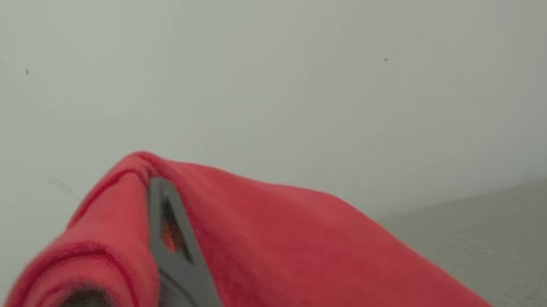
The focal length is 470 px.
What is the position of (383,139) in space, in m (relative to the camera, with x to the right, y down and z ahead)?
(0.169, -0.022, 0.813)

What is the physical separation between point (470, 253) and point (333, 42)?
36.0 centimetres

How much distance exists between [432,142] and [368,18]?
0.24 m

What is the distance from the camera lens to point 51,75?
55.7cm

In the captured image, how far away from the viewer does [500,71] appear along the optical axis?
89.0 cm

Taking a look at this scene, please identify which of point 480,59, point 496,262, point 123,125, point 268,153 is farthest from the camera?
point 480,59

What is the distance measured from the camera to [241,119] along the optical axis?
69.6cm

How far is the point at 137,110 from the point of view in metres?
0.62

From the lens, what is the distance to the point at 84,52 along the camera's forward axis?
57.1cm

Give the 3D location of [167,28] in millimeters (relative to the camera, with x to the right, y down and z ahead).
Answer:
(-143, -171, 618)

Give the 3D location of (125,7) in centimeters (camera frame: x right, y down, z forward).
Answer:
(-19.2, -19.6, 58.6)

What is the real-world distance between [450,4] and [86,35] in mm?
568

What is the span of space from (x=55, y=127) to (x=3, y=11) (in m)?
0.16

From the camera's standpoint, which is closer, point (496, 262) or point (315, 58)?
point (496, 262)

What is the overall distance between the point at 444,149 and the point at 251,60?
0.39m

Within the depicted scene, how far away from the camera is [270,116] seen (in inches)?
28.14

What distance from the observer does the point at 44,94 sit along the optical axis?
1.827 ft

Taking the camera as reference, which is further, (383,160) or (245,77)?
(383,160)

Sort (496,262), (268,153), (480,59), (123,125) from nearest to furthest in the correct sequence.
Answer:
(496,262), (123,125), (268,153), (480,59)

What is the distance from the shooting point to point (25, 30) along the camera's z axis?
0.53m

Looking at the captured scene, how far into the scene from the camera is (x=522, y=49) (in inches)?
35.53

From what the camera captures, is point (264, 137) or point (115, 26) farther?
point (264, 137)

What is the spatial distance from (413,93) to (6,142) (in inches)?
24.83
